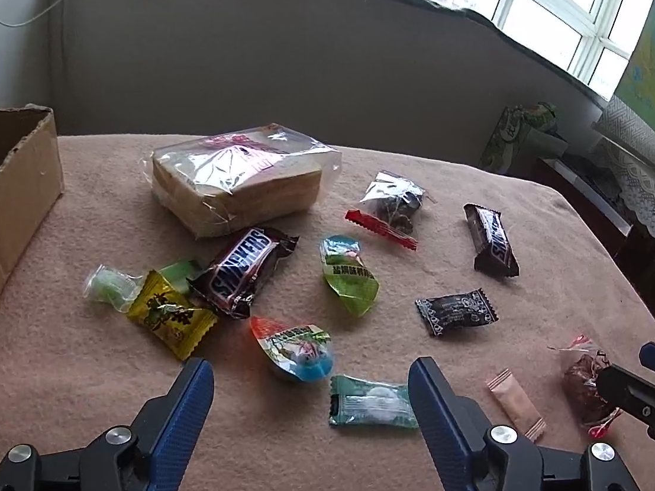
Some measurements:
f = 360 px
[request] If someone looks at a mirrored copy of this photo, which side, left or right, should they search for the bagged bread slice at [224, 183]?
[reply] Right.
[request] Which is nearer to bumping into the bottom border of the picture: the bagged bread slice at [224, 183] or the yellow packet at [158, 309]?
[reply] The yellow packet.
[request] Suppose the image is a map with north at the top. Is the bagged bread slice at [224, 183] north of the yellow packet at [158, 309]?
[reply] Yes.
